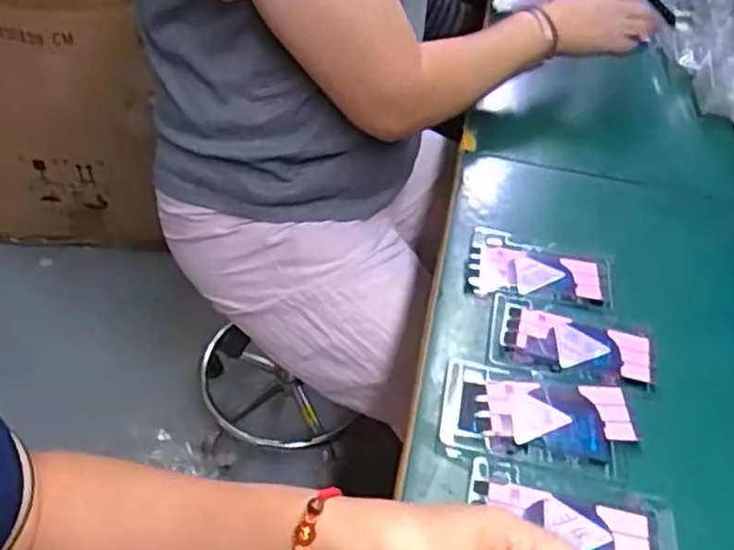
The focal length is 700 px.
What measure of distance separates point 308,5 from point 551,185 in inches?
11.35

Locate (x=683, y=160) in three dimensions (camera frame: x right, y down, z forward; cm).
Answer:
(34.0, -12.3, 75.9)

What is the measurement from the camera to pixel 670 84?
87.2 cm

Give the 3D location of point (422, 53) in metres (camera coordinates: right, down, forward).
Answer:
(0.053, -0.215, 0.682)

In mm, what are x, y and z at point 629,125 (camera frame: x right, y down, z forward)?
(308, -176, 828)

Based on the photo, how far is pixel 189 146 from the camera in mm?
772

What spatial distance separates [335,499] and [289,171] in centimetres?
47.4

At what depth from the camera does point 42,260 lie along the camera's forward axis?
1.537m

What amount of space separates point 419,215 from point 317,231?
0.231 metres

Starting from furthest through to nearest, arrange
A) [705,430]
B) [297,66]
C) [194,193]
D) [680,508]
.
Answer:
[194,193]
[297,66]
[705,430]
[680,508]

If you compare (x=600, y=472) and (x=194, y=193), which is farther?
(x=194, y=193)

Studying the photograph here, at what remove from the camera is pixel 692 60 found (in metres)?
0.869

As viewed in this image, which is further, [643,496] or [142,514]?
[643,496]

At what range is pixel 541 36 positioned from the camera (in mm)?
739

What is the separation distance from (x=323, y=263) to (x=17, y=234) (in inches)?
41.64

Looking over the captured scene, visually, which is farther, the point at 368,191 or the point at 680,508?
the point at 368,191

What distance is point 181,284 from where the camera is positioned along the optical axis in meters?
1.409

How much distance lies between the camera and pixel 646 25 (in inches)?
30.47

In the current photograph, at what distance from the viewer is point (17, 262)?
153.7 centimetres

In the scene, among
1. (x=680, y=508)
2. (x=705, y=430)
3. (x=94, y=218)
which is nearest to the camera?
(x=680, y=508)

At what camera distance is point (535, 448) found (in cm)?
47.4

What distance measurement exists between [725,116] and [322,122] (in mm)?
459

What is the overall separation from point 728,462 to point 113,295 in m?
1.239
